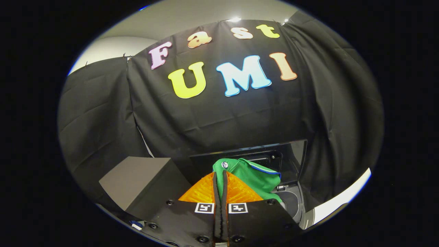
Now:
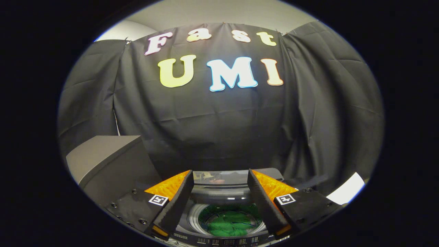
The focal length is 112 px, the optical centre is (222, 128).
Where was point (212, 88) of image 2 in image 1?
[227, 93]
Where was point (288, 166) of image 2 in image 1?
[311, 159]
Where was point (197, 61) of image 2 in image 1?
[205, 68]
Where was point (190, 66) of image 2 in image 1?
[201, 74]
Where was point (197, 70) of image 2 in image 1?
[208, 77]
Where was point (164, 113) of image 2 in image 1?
[186, 123]
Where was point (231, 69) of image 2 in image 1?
[242, 71]
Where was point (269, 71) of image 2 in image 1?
[280, 66]
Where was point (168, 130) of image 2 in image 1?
[193, 138]
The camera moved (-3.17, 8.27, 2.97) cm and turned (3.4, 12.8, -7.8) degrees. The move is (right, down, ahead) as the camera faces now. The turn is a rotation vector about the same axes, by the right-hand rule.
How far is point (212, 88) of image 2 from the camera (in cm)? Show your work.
Match in image 1: (227, 93)
Lens distortion: too large to triangulate
Estimated depth ~ 78.0 cm
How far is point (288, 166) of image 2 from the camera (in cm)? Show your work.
Match in image 1: (311, 159)
Lens distortion: too large to triangulate
Estimated depth ~ 92.9 cm
